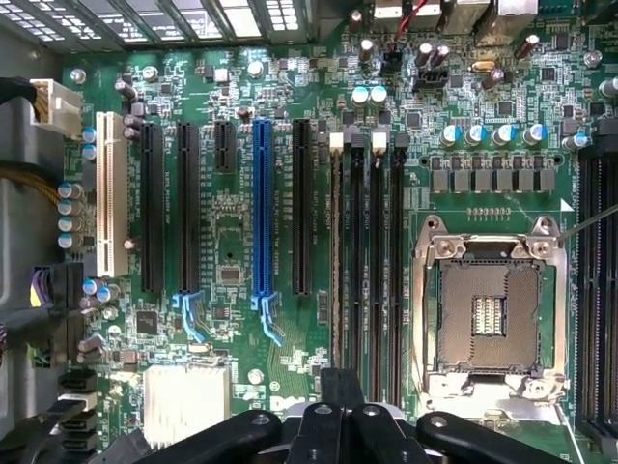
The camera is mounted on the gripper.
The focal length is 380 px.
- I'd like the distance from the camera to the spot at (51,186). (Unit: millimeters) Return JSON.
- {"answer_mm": 207}
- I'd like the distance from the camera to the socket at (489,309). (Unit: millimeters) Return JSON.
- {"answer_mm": 195}
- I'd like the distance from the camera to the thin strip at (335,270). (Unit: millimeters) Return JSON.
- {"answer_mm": 172}
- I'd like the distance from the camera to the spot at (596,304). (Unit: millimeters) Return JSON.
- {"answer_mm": 189}
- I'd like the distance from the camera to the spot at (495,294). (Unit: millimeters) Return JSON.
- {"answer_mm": 194}
